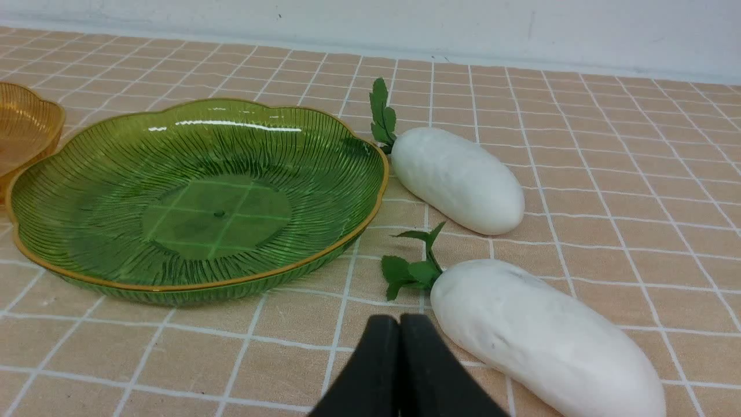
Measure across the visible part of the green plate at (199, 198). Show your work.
Physical size ≈ 23.5 cm
Edges: (15, 239), (388, 165)
Apparent size = √((388 − 15)² + (239 − 165)²) = 380 px
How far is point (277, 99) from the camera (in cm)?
57.0
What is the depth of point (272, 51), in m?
0.70
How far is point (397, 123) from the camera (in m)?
0.54
